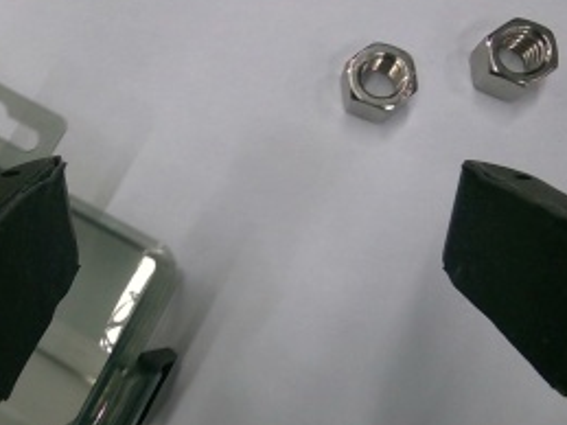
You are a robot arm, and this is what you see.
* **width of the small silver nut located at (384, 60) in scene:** 2.2 cm
